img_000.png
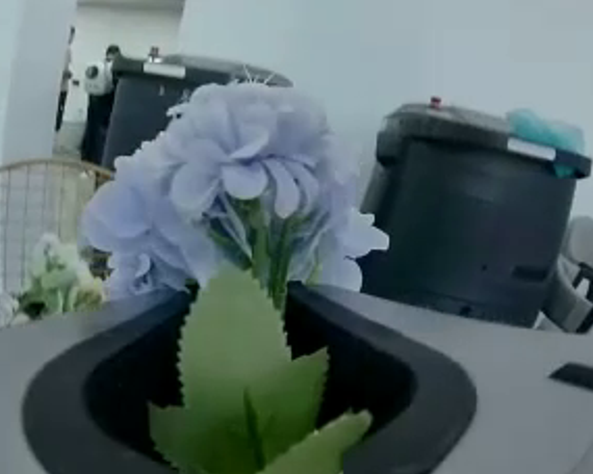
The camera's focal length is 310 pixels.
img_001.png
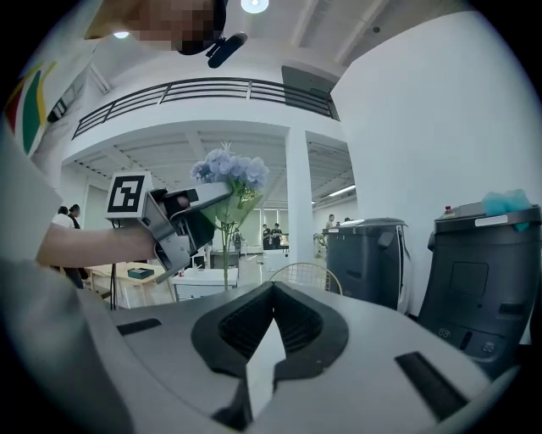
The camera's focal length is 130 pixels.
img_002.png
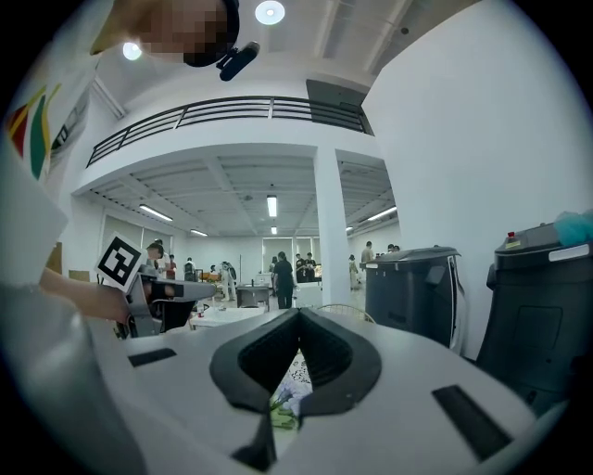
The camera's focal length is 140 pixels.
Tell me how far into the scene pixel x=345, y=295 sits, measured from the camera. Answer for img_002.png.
1.22 meters

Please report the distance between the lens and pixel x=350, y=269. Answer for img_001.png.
0.80 meters

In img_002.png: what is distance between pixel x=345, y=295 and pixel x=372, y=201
3.37 meters

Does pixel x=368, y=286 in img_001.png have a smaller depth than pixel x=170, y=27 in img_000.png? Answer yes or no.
Yes

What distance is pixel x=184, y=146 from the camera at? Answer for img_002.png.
1.24 meters

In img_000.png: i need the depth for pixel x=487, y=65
1.34 meters

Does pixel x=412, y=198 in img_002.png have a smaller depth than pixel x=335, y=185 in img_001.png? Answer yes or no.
Yes

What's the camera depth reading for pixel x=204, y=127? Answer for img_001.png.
1.37 meters

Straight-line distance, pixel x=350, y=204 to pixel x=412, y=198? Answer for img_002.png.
2.72 meters

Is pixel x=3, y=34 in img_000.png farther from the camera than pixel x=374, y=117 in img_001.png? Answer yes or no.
No

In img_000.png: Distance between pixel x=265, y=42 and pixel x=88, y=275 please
1.35 meters

